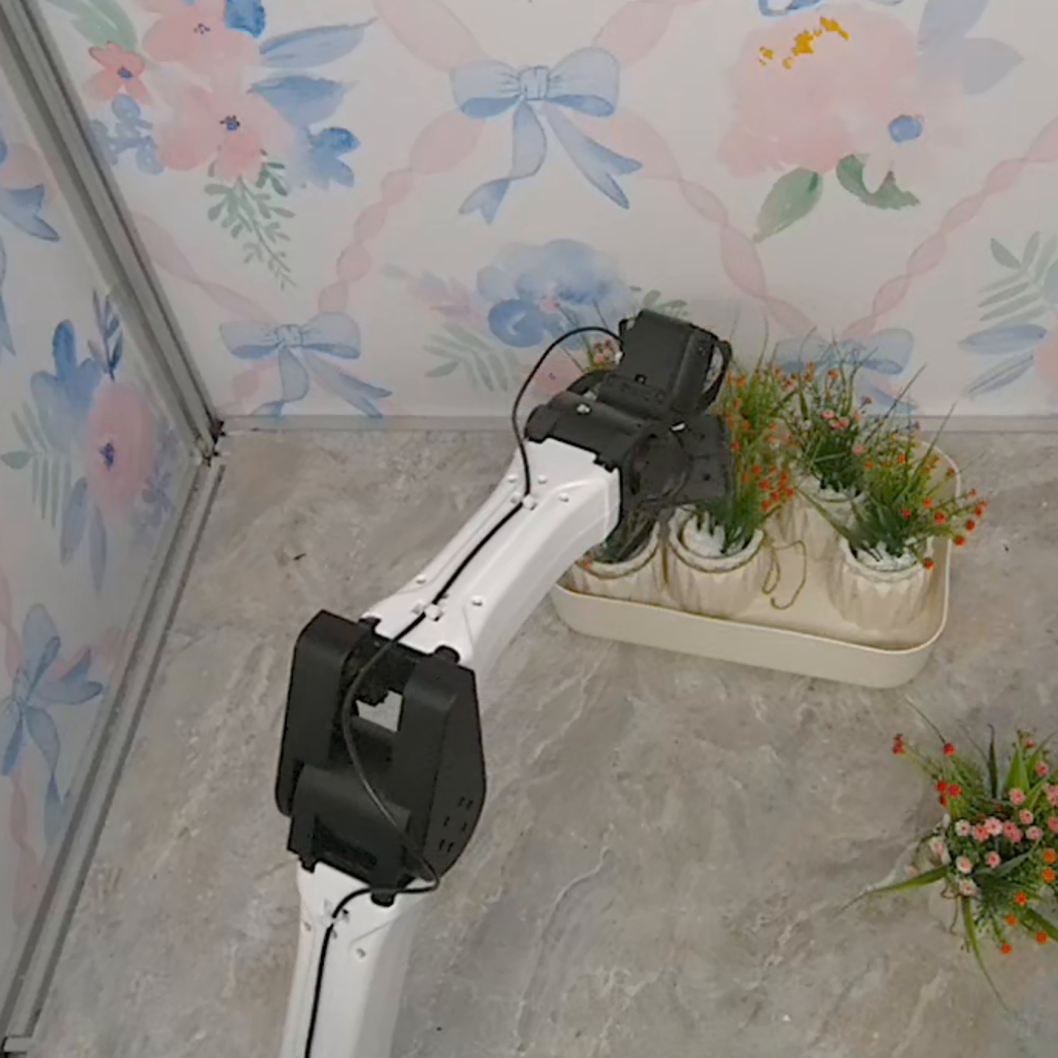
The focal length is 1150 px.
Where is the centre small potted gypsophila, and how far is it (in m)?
(828, 426), 1.036 m
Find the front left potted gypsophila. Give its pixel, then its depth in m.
(906, 491), 0.983 m
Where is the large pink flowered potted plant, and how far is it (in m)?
(1034, 853), 0.763 m
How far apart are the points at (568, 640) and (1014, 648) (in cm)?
41.0
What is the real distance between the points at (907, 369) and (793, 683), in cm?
39.0
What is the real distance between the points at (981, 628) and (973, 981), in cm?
33.4
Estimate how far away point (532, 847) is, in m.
0.936
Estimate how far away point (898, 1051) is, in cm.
84.1
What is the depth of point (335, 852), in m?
0.610
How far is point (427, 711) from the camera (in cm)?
54.8
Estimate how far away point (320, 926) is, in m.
0.605
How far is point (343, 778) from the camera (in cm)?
58.2
